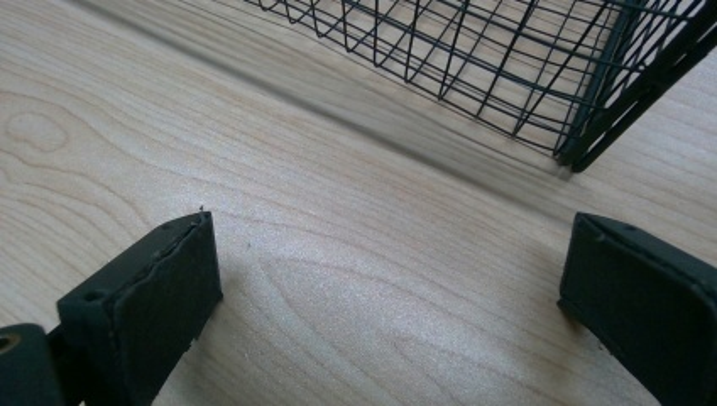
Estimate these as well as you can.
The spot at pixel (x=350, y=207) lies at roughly 10.8 cm from the camera.
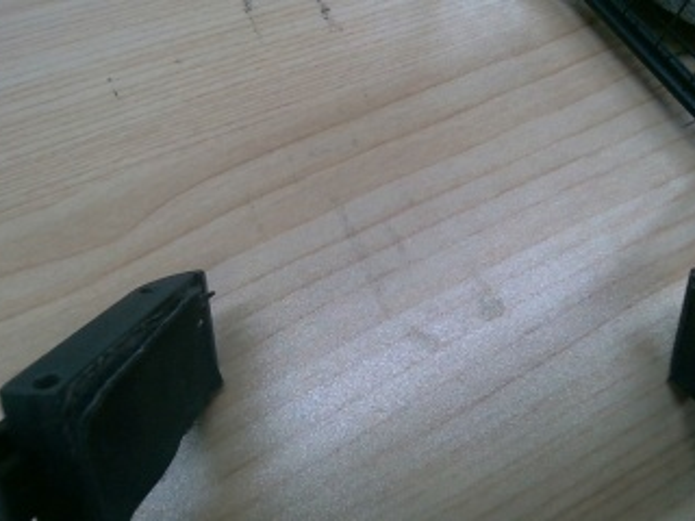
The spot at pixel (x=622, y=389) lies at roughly 9.0 cm from the camera.
